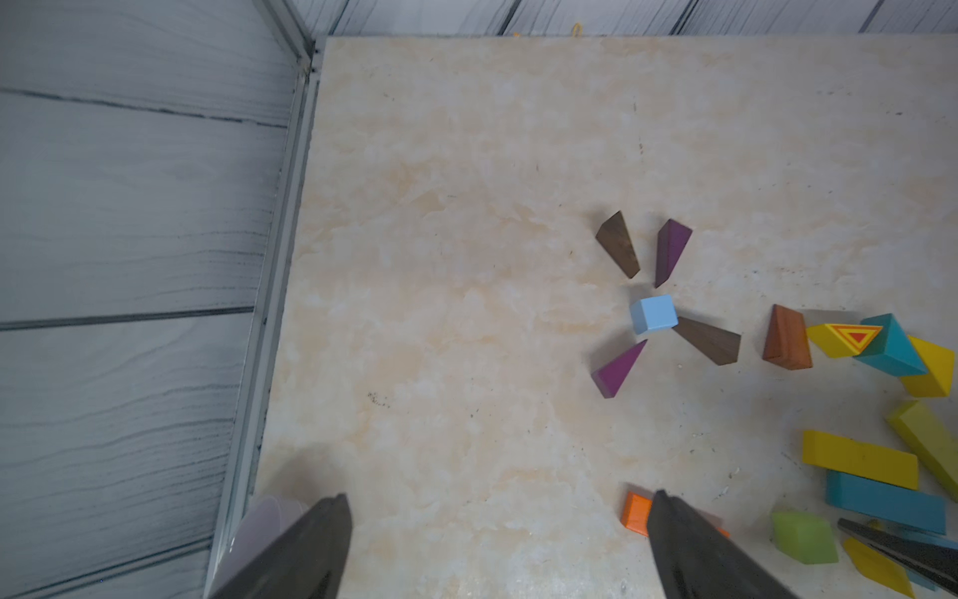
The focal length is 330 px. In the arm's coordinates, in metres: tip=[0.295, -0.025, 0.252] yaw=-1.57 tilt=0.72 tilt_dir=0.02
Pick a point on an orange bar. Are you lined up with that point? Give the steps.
Orange bar: at (636, 510)
Spot straight below the gripper: (494, 437)
Gap right in the image ≈ 0.129 m
Gap up in the image ≈ -0.058 m
Image right, in the arm's axes = (cos(yaw), sin(yaw)) = (cos(-1.57), sin(-1.57)) = (0.001, -1.000)
Image up, in the arm's axes = (-sin(yaw), cos(yaw)) = (1.000, 0.001)
Move = gap right * image right + gap up * image up = 0.129 * (0.001, -1.000) + (-0.058) * (1.000, 0.001) = (-0.058, -0.129) m
New position = tip + move = (0.295, -0.025) + (-0.058, -0.129) = (0.237, -0.154) m
Distance to move = sqrt((-0.058)^2 + (-0.129)^2) = 0.141 m
Lined up (within 0.02 m)? 0.141 >= 0.02, so no
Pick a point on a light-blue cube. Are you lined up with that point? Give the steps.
Light-blue cube: at (653, 310)
Spot straight below the gripper: (494, 437)
Gap right in the image ≈ 0.156 m
Gap up in the image ≈ 0.112 m
Image right, in the arm's axes = (cos(yaw), sin(yaw)) = (cos(-1.57), sin(-1.57)) = (0.001, -1.000)
Image up, in the arm's axes = (-sin(yaw), cos(yaw)) = (1.000, 0.001)
Move = gap right * image right + gap up * image up = 0.156 * (0.001, -1.000) + 0.112 * (1.000, 0.001) = (0.112, -0.156) m
New position = tip + move = (0.295, -0.025) + (0.112, -0.156) = (0.407, -0.181) m
Distance to move = sqrt(0.112^2 + (-0.156)^2) = 0.192 m
Lined up (within 0.02 m)? 0.192 >= 0.02, so no
